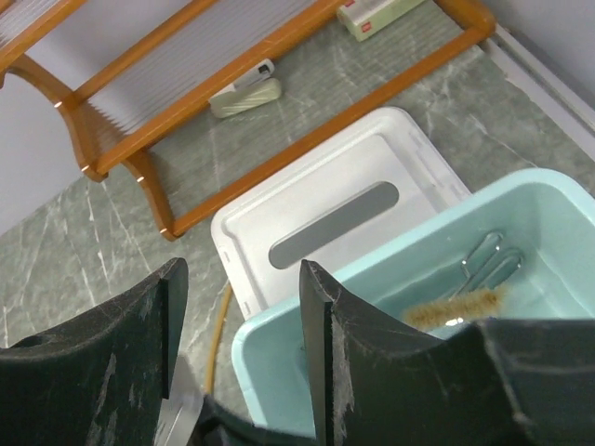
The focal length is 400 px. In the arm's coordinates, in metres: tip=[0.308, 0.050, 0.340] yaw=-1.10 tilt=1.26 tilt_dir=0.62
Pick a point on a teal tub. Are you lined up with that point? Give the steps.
Teal tub: at (577, 279)
Going straight down, the gripper lands at: (382, 338)
Error right in the picture ≈ 0.170 m
Error up in the picture ≈ 0.038 m
Picture right, in the arm's axes = (cos(yaw), sin(yaw)) = (cos(-1.10), sin(-1.10)) = (0.454, -0.891)
Picture up, in the arm's axes = (-sin(yaw), cos(yaw)) = (0.891, 0.454)
Move = error right × picture right + error up × picture up = 0.170 × (0.454, -0.891) + 0.038 × (0.891, 0.454) = (0.111, -0.134) m
Goal = tip + move = (0.308, 0.050) + (0.111, -0.134) = (0.419, -0.084) m
Distance to move = √(0.111² + (-0.134)²) = 0.174 m
Lined up (within 0.02 m)? 0.174 ≥ 0.02, so no
